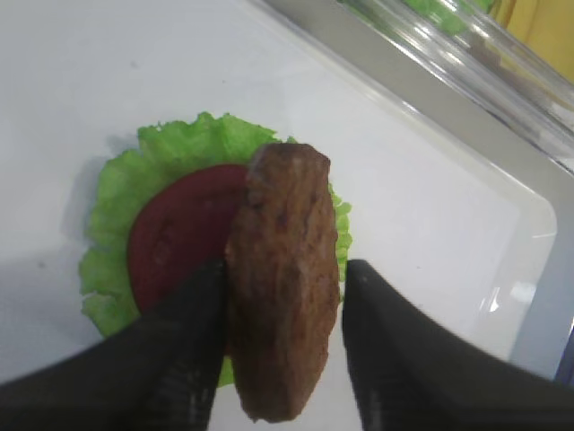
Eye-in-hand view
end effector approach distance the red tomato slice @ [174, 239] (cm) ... 5.6
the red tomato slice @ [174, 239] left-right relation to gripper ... left
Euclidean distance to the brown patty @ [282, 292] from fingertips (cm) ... 1.2
